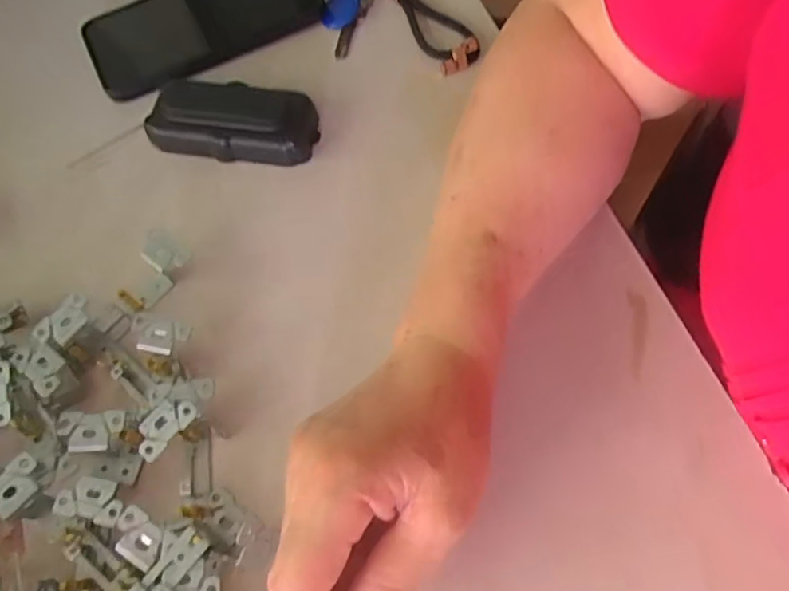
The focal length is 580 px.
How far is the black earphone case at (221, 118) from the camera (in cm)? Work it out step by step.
Edge pixels: (144, 119), (320, 133)
Real size ≈ 11.4 cm
Size in the image = √((320 - 144)² + (133 - 119)²) = 177 px
Distance = focal length · real size / size in the image = 580 · 11.4 / 177 = 37.4 cm
